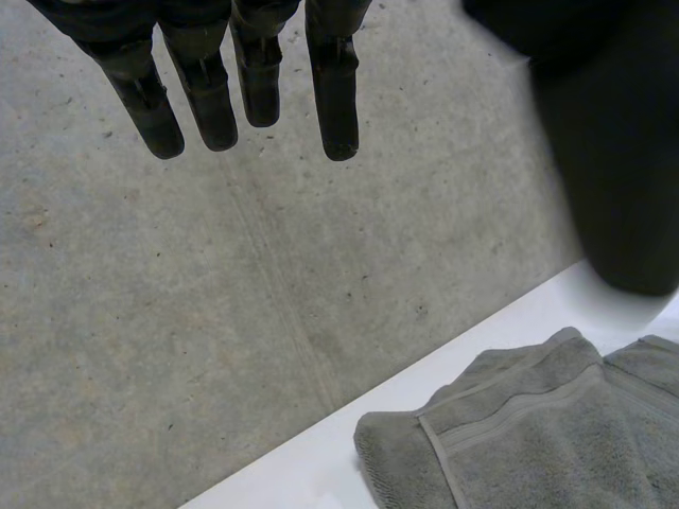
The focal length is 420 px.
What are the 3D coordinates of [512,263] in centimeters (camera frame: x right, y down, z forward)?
(33.5, 1.1, 80.8)

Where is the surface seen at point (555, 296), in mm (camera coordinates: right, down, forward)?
(379, 68, 731)

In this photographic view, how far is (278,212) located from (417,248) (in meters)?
0.251

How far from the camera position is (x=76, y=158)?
53.2cm

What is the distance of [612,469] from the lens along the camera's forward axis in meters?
0.342

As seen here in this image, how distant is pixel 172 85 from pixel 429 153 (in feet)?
1.423

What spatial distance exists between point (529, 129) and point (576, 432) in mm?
667

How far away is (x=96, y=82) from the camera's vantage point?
0.548m

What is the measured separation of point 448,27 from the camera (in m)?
0.794

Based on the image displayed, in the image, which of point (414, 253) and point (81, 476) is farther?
point (414, 253)

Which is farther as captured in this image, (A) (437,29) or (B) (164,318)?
(A) (437,29)

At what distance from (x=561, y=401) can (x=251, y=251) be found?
42.8 centimetres

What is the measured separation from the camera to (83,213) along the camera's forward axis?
529mm

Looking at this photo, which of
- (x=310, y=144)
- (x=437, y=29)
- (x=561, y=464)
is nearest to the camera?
(x=561, y=464)

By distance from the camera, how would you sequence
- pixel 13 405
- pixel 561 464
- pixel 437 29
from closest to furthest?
pixel 561 464, pixel 13 405, pixel 437 29

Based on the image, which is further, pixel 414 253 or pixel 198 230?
pixel 414 253

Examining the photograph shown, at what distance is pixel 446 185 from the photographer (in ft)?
2.491

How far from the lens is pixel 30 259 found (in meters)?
0.503

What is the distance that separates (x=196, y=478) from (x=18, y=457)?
20.7 centimetres

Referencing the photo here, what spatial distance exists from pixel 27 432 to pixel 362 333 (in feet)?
1.482

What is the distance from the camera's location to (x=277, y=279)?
0.621 m

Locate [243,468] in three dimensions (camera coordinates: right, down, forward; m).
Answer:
(-0.135, 0.294, 0.578)

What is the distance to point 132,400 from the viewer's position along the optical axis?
1.748ft
